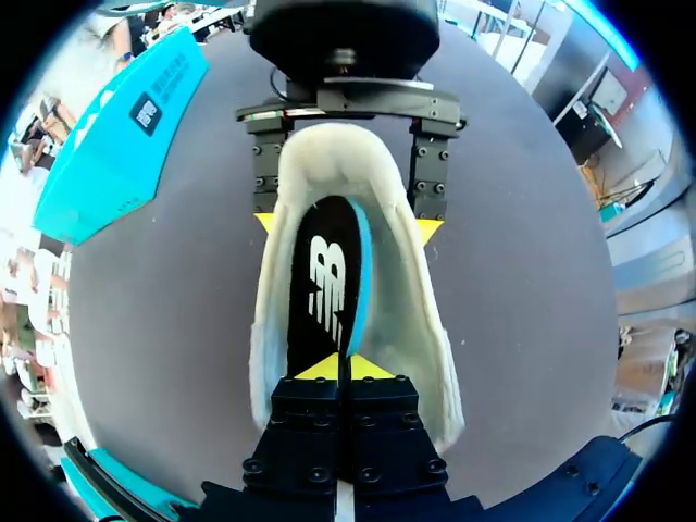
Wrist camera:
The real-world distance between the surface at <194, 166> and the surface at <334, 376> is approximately 27.3 centimeters.
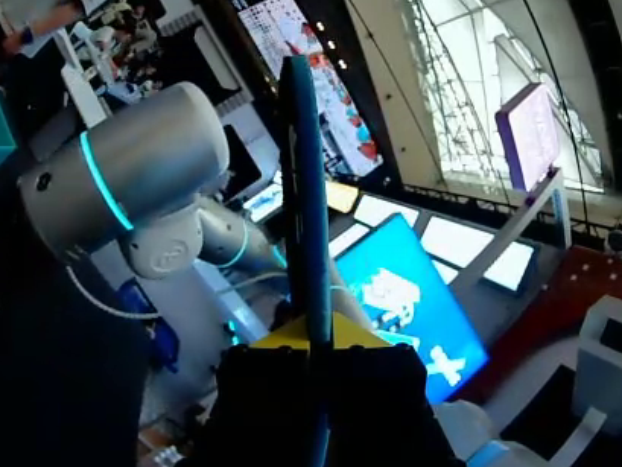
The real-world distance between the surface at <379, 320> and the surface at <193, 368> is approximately 191.4 centimeters.
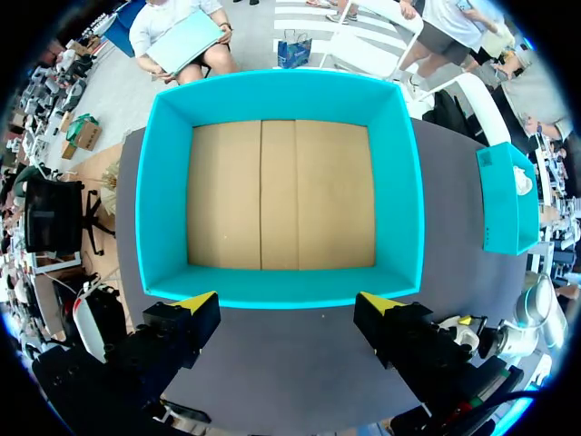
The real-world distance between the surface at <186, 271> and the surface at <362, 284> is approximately 28.6 centimeters.
